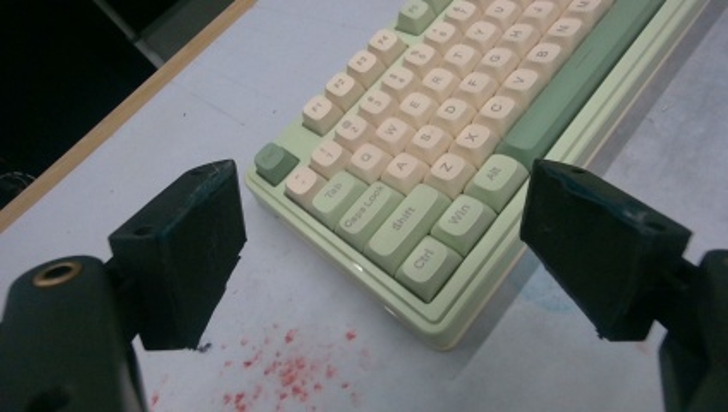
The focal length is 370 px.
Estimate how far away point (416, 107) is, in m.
0.188
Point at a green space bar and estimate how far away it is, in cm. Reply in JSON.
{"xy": [536, 131], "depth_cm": 15.8}
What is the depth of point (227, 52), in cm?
36.6
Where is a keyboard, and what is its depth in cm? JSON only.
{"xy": [497, 83], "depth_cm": 18.1}
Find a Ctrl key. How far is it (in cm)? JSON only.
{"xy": [426, 270], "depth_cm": 14.3}
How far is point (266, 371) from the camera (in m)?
0.176
